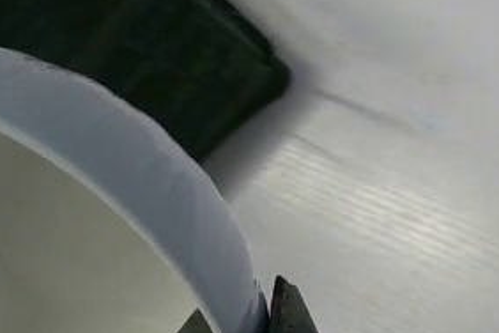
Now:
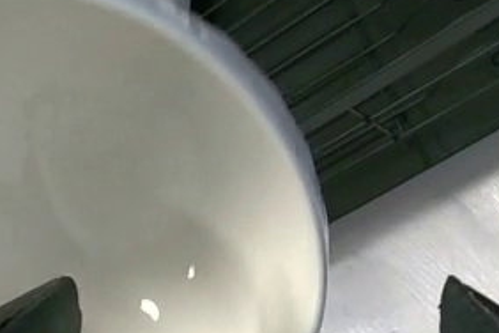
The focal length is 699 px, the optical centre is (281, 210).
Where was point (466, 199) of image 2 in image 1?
hidden
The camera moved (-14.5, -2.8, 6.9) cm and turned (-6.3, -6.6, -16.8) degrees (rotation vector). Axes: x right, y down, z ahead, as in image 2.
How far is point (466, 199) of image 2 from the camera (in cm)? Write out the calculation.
Same point in image 1: hidden, so can't triangulate
Estimated depth ≈ 47.1 cm
